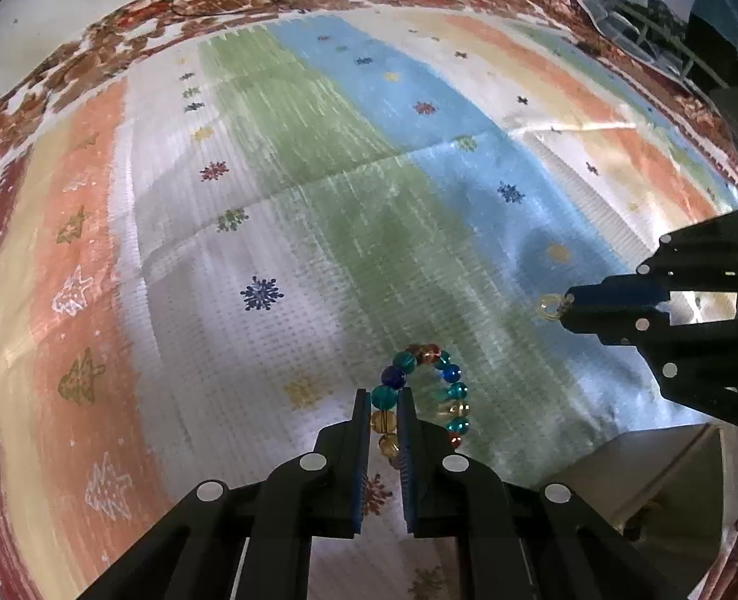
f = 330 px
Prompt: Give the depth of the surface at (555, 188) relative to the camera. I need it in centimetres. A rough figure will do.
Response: Roughly 24 cm

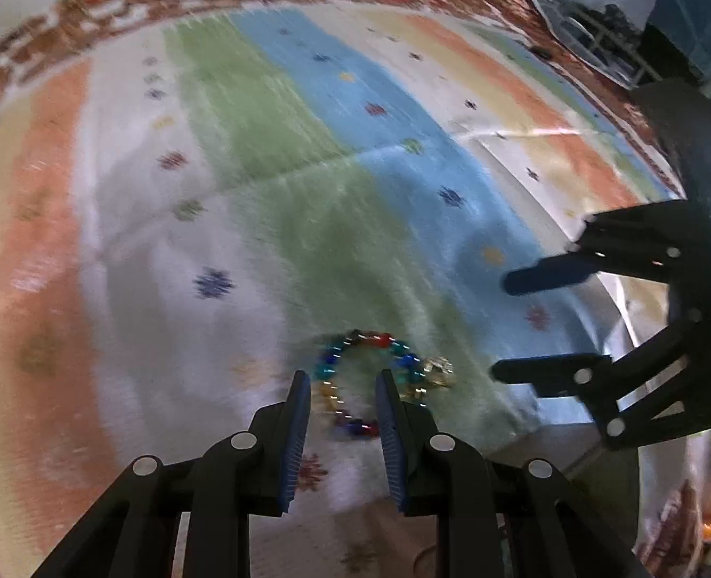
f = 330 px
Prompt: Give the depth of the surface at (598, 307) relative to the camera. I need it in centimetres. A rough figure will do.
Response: Roughly 23 cm

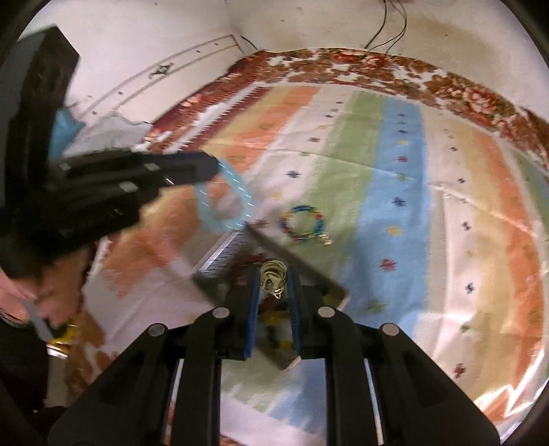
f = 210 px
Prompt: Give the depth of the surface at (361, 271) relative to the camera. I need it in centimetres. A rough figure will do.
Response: Roughly 24 cm

